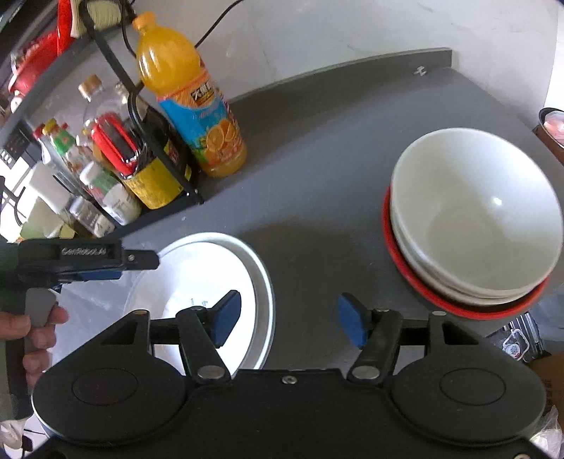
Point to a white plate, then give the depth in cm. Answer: (x=197, y=267), 30 cm
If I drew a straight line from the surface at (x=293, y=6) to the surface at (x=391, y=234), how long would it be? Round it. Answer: 44 cm
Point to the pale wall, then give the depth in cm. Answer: (x=335, y=31), 39 cm
